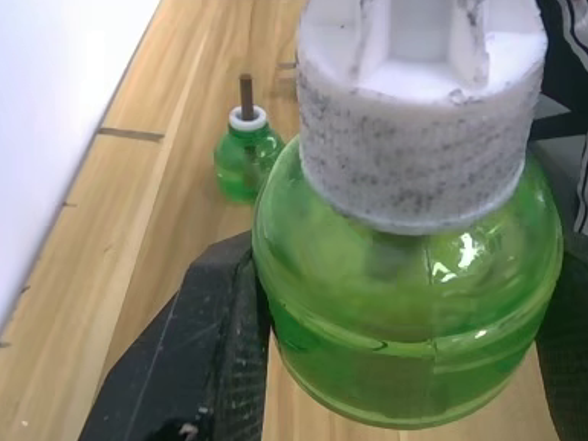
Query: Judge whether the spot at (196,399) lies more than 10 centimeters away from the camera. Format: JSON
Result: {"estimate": false}
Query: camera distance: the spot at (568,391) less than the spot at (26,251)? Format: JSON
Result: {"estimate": true}
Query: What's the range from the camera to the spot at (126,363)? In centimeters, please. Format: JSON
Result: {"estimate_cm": 6.5}
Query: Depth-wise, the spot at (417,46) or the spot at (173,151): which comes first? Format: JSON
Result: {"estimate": "spot at (417,46)"}
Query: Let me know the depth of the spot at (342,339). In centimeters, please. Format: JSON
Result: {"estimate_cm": 7.2}
